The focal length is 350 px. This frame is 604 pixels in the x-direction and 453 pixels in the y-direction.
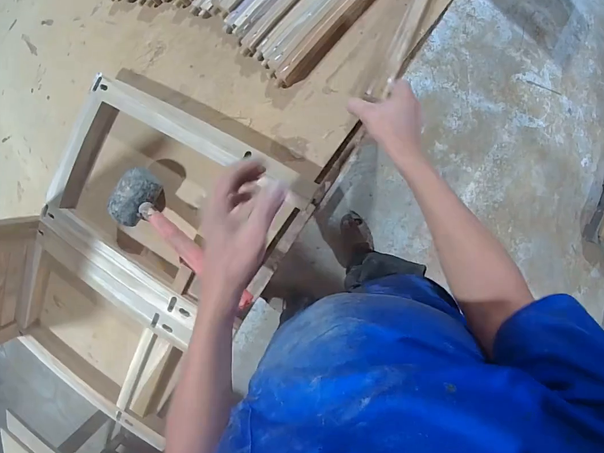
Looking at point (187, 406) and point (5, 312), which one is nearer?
point (187, 406)

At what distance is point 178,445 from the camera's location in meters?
0.334

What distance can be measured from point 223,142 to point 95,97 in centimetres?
27.1

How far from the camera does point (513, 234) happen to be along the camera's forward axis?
4.295 feet

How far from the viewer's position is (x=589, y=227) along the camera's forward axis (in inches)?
48.59

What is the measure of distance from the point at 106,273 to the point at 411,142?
0.532m

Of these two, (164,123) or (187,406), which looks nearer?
(187,406)

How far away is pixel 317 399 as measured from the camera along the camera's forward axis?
0.284 m

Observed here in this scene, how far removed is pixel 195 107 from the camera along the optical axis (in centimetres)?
55.6

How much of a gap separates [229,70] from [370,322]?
0.454 m

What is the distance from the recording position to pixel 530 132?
1.248 metres

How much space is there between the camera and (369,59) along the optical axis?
509mm

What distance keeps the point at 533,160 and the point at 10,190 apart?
179.8 centimetres

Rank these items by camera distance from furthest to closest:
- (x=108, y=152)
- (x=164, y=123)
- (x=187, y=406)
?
(x=108, y=152) → (x=164, y=123) → (x=187, y=406)

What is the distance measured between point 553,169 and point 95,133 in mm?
1652

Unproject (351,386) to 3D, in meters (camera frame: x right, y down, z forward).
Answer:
(0.042, 0.133, 0.271)

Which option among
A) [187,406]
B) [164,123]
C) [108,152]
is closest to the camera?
[187,406]

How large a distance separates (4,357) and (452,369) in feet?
8.123

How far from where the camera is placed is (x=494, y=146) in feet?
4.202

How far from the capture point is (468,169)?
4.277ft

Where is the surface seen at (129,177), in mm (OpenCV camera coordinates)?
(-271, -82, 503)

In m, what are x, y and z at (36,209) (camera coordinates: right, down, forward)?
(-0.569, -0.050, 0.595)

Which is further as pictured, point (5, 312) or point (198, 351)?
point (5, 312)
